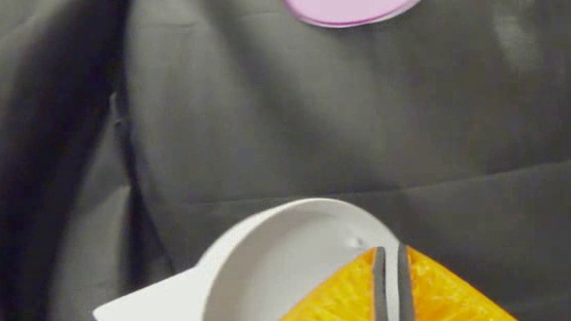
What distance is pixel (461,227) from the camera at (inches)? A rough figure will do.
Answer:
About 21 inches.
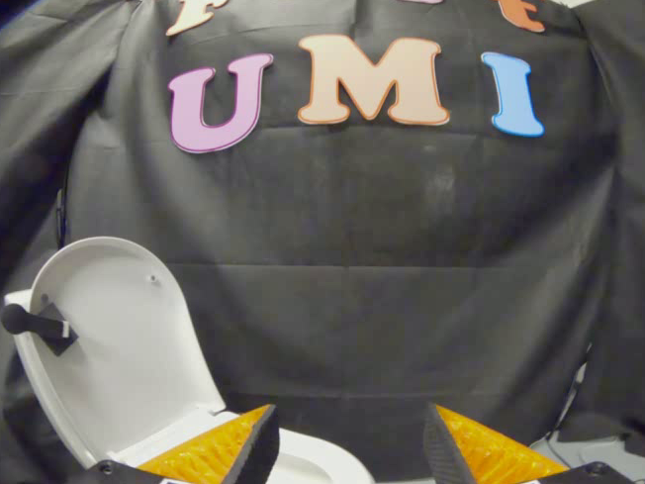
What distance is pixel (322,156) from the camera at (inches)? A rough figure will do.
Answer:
About 28 inches.
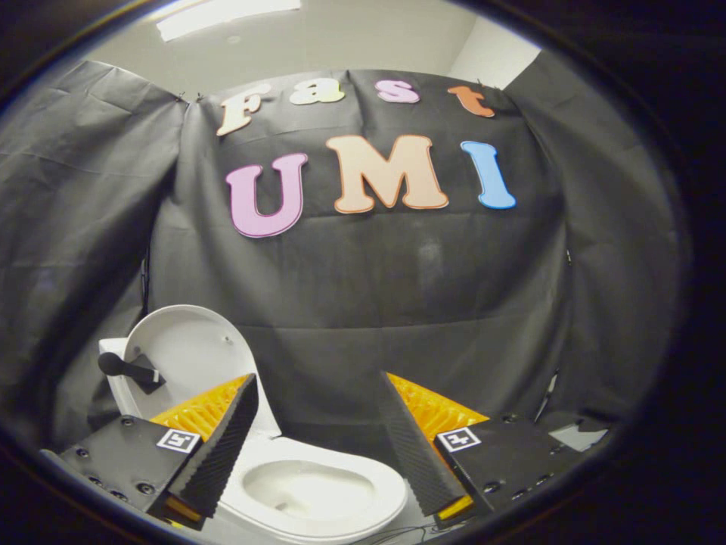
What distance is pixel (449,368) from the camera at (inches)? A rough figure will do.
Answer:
About 27 inches.
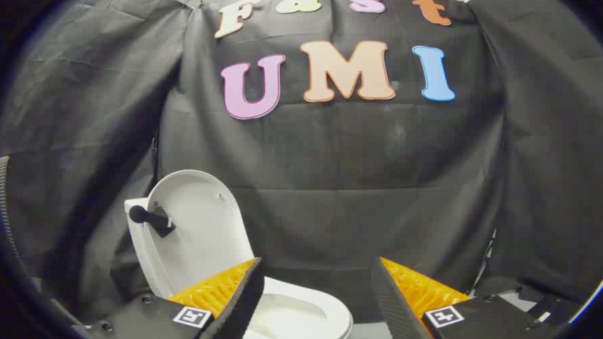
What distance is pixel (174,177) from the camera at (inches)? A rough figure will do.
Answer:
About 21 inches.
